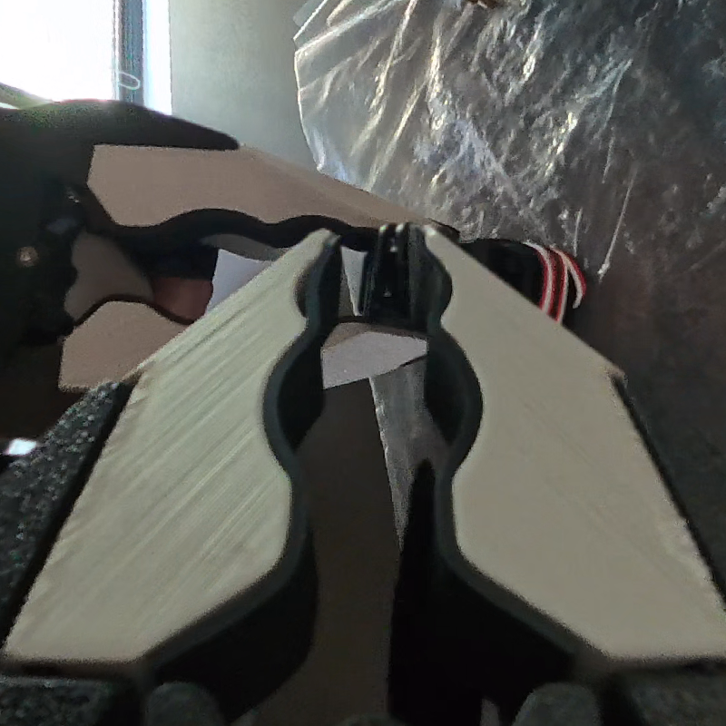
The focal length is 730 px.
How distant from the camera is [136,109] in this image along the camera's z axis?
200mm

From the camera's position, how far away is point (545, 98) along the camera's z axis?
0.200 meters

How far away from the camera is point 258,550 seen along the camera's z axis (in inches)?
2.92

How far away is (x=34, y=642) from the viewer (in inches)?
2.64

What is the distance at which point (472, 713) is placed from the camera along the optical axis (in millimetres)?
197

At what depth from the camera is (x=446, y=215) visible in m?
0.223

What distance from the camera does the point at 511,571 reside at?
0.072 metres

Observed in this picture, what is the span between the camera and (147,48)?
7.809 ft

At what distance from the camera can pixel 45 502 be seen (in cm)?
8.0
